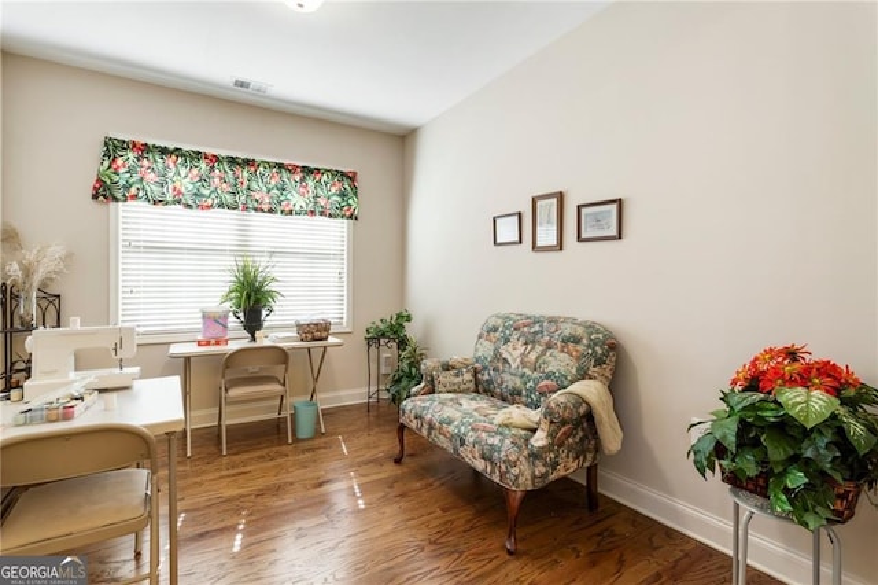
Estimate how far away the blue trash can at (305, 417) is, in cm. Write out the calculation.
Opposite edges: (305, 400), (305, 439)
Real size ~ 30.9 cm
Apparent size = 439 - 400 = 39 px
Focal length ~ 420 px
Depth = focal length * real size / apparent size = 420 * 30.9 / 39 = 332.8 cm
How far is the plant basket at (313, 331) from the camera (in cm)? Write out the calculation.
Opposite edges: (296, 331), (331, 328)
Real size ~ 30.0 cm
Apparent size = sqrt((331 - 296)**2 + (331 - 328)**2) = 35 px
Depth = focal length * real size / apparent size = 420 * 30.0 / 35 = 360.0 cm
